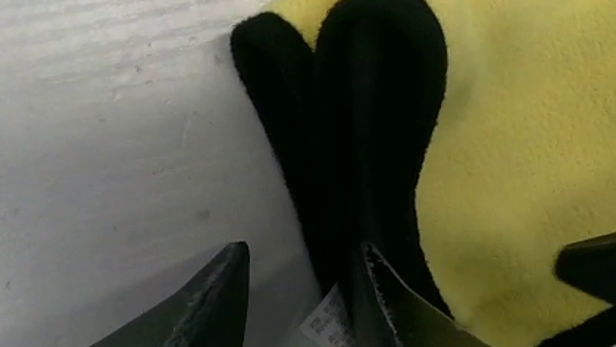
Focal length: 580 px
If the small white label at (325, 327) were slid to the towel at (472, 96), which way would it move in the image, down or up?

Up

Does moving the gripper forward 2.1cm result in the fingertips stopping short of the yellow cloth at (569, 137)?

Yes

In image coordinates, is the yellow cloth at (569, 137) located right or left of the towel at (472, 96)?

Right

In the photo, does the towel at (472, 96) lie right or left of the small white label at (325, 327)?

Right

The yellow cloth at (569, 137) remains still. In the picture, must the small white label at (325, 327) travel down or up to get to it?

Up

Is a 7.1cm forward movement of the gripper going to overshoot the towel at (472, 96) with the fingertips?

Yes

